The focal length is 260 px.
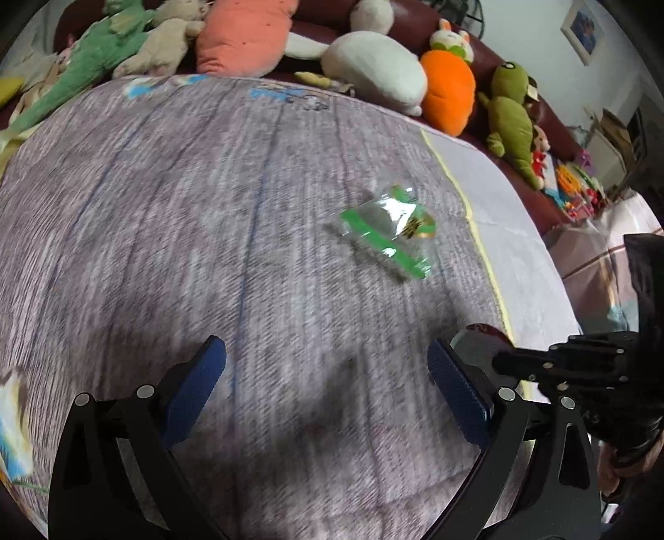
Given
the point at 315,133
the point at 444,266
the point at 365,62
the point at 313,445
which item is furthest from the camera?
the point at 365,62

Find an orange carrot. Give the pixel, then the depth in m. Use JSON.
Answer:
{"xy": [448, 92], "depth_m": 0.602}

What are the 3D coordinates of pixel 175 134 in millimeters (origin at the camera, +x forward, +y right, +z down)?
(210, -159, -144)

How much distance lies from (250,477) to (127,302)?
0.12 meters

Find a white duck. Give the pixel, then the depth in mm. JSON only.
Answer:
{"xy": [374, 67], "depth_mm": 401}

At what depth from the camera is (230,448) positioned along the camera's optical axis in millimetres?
98

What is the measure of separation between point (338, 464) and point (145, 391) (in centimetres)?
10.1

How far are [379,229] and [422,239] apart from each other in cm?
3.5

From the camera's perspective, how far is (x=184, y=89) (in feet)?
0.84

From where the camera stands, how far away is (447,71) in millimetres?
577

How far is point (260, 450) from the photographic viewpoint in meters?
0.10

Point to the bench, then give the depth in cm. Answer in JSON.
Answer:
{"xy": [174, 216], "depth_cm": 15.8}

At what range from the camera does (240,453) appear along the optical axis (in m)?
0.10

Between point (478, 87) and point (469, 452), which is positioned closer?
point (469, 452)

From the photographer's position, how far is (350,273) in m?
0.18

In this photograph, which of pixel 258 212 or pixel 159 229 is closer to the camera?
pixel 159 229

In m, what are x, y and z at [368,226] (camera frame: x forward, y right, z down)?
(0.176, 0.031, -0.031)

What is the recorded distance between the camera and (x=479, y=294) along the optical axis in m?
0.21

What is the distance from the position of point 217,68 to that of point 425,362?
663mm

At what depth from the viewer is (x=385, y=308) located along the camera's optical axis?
17.2 cm

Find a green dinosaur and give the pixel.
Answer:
(83, 71)
